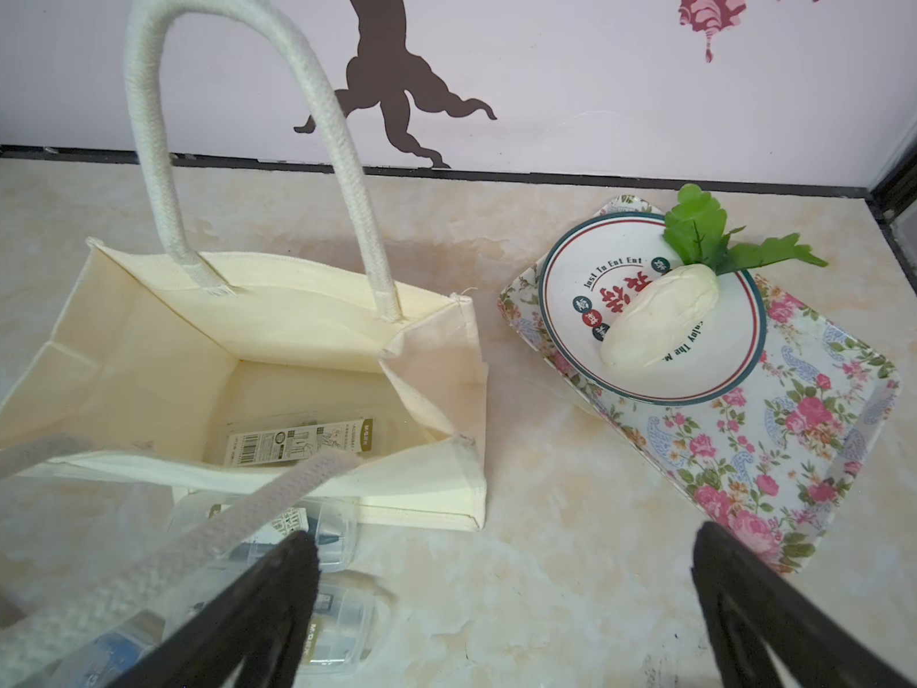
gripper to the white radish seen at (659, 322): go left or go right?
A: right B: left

A

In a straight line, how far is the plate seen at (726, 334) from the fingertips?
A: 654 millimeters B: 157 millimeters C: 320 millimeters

C

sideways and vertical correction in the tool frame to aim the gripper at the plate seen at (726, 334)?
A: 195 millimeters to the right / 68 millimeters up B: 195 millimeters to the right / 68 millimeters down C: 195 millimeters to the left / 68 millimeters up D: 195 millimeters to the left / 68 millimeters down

B

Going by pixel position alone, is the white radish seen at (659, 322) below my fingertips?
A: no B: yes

A

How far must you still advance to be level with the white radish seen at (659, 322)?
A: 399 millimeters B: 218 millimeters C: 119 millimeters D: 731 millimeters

B

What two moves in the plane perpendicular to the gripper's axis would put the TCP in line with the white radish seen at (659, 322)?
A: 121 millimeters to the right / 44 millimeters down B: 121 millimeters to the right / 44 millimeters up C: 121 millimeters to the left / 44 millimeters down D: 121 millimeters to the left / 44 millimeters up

A

